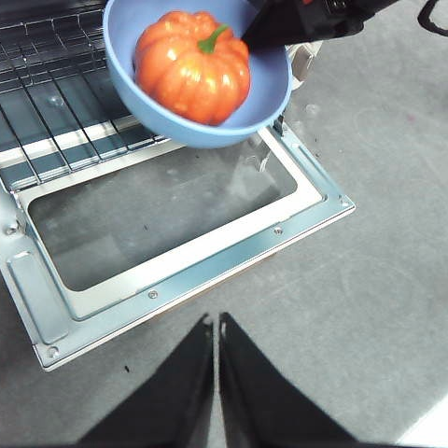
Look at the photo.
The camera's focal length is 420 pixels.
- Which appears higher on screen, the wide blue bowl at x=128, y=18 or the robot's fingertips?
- the wide blue bowl at x=128, y=18
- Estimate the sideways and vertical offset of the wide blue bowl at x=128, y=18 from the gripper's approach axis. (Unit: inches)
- left: 2.5 in and up: 4.0 in
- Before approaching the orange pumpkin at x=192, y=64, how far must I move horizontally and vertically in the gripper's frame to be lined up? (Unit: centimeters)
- left: 1.7 cm and up: 7.2 cm
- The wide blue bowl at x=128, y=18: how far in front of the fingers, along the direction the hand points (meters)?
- 0.228 m
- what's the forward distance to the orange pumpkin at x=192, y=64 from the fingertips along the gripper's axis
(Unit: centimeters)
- 19.5 cm
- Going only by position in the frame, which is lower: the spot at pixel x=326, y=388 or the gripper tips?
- the spot at pixel x=326, y=388
